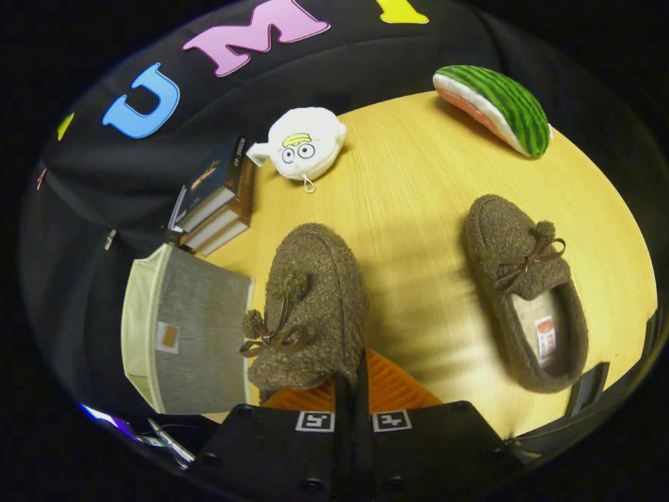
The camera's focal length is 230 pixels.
[request] Give me the depth of the wooden table at <410, 182>. Round it. Say it as you would aloud.
[reply] Thirty-three centimetres
[request] Is it the storage box at <194, 334> or the surface at <233, 356> that's closer to the camera?
[reply] The storage box at <194, 334>
[request] Camera-to-white plush toy at <302, 143> range? Round it. Say it as you would aloud.
[reply] Thirty-six centimetres
[request] Is the surface at <194, 192> nearer the camera than the surface at <373, 404>, or is it the reverse?
[reply] The surface at <373, 404>
[request] Need to know the nearer one: the surface at <527, 278> or the surface at <431, 381>.
[reply] The surface at <527, 278>
[request] how far apart the white plush toy at <302, 143> and the wooden table at <410, 182>
Round it. Say it as you would aloud.
[reply] Twenty centimetres
[request] Estimate the distance that separates the surface at <431, 381> and the storage box at <194, 334>. Round it. Say it as you would aloud.
[reply] Thirty centimetres
